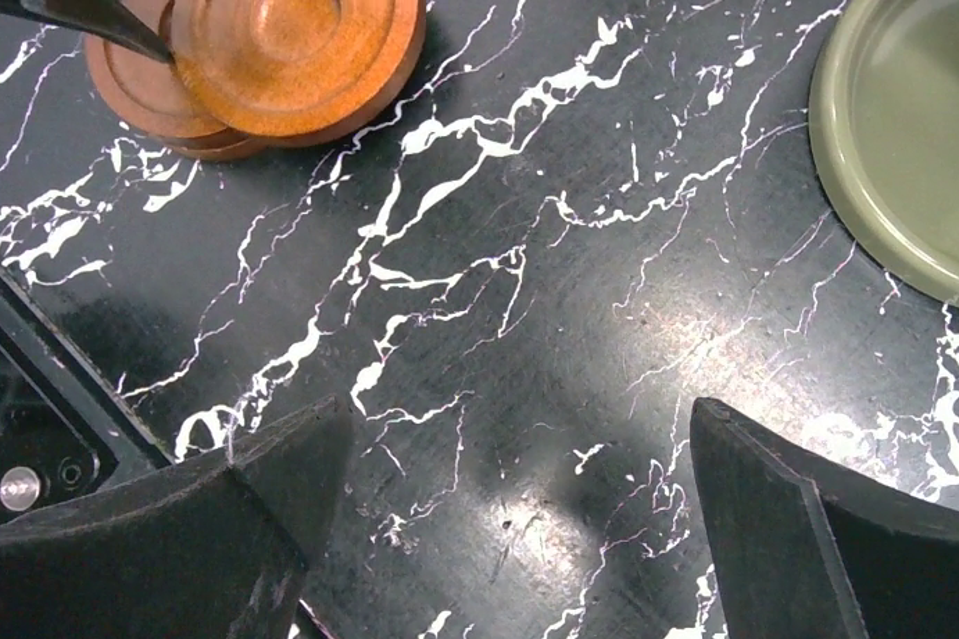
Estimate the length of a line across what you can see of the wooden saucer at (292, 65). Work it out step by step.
Real span ~ 9.8 cm
Edges: (179, 72), (411, 72)
Span in the image = 411 - 179 = 232 px
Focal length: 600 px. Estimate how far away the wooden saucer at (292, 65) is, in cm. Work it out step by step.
Depth = focal length * real span / span in the image = 600 * 9.8 / 232 = 25.3 cm
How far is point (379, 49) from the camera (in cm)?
25.5
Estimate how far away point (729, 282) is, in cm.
25.1
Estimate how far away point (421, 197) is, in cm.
27.1
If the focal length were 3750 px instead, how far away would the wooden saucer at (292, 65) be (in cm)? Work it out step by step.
Depth = focal length * real span / span in the image = 3750 * 9.8 / 232 = 158.4 cm
